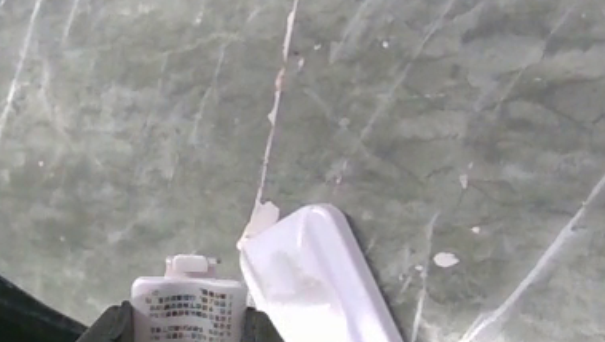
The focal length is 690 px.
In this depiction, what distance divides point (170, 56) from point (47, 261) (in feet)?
0.462

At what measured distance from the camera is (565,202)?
23.4cm

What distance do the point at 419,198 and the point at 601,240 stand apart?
0.200 ft

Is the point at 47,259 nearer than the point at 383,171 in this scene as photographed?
No

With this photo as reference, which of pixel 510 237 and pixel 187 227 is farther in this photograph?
pixel 187 227

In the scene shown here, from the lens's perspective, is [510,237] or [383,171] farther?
[383,171]

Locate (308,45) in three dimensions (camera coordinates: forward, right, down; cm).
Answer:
(28.4, 0.1, -4.9)

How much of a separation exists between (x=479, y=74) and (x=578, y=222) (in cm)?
5.9

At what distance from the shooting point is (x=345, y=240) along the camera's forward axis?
0.262 meters

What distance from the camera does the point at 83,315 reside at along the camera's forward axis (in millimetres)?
357

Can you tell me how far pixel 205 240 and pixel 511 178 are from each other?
0.137 m

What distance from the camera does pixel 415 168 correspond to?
0.261 meters

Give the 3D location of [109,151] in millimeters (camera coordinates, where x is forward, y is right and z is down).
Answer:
(346, -99, -10)

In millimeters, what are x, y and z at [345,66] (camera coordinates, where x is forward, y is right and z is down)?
(276, 15, -40)

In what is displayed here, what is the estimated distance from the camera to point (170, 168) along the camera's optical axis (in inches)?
12.77

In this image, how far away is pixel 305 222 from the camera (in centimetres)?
26.4

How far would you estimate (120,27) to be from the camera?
34.1 centimetres

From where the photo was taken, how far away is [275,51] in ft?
0.959

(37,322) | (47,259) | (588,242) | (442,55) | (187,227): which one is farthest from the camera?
(47,259)

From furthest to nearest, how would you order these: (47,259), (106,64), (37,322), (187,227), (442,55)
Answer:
(47,259)
(106,64)
(187,227)
(442,55)
(37,322)

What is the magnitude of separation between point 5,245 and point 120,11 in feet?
0.524

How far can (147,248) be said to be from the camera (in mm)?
333

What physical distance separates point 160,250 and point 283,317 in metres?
0.089
